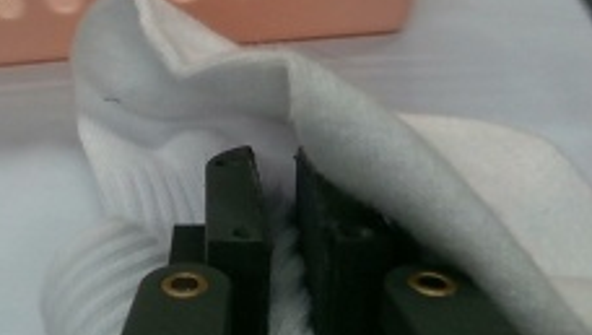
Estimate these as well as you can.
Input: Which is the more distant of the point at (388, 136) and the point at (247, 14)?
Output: the point at (247, 14)
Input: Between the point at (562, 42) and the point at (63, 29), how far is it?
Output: 129 mm
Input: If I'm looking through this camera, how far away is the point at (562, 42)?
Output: 153 mm
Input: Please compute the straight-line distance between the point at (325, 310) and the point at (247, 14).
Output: 90 mm
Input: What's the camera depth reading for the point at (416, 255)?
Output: 82 mm
